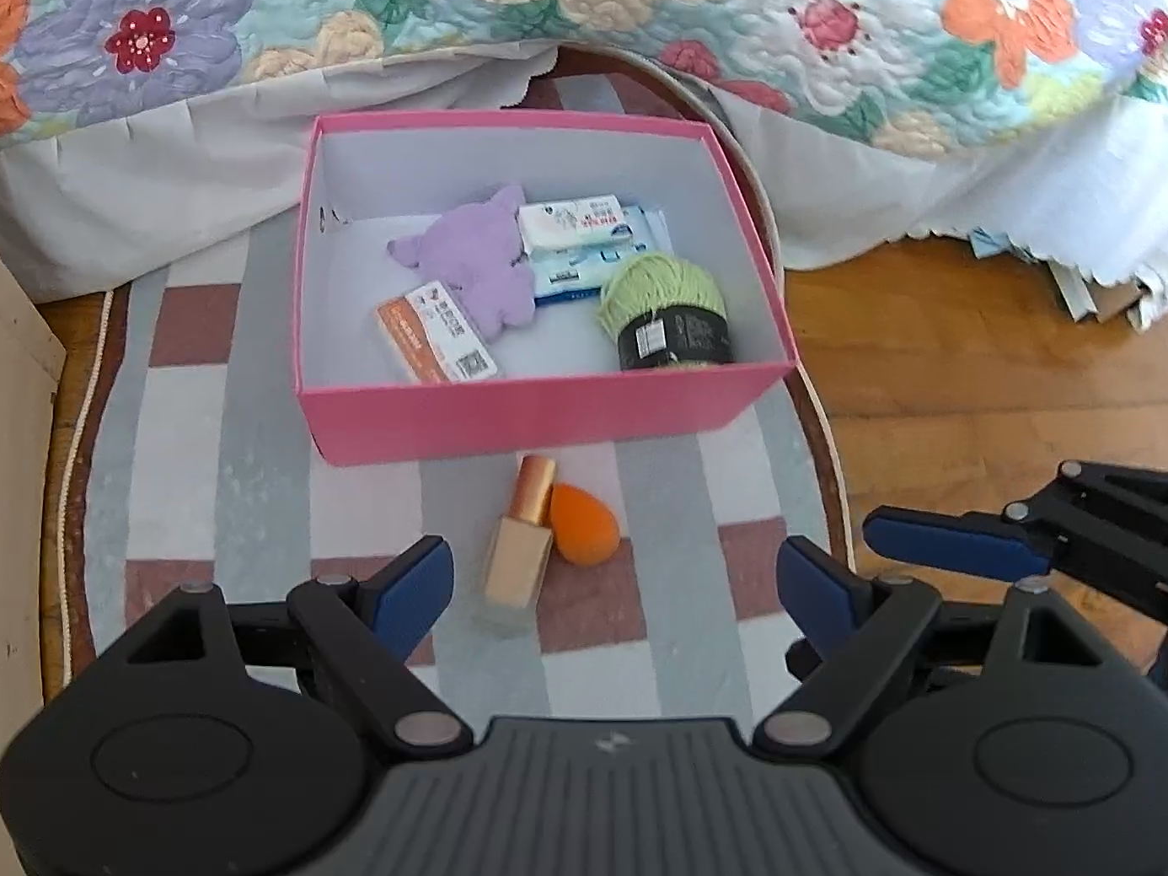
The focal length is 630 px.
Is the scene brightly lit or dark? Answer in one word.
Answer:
Bright
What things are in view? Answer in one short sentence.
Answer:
A pink box holding a purple plush toy, green yarn and some small packs sits on a checked rug beside a floral bedspread, with a small bottle, an orange sponge and black gripper parts in front.
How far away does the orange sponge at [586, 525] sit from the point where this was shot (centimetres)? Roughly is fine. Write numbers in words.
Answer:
Thirty-six centimetres
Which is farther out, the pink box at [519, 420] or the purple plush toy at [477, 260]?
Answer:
The purple plush toy
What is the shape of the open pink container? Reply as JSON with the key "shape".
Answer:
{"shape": "rectangular"}
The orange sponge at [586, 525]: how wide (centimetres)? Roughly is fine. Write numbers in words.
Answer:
Four centimetres
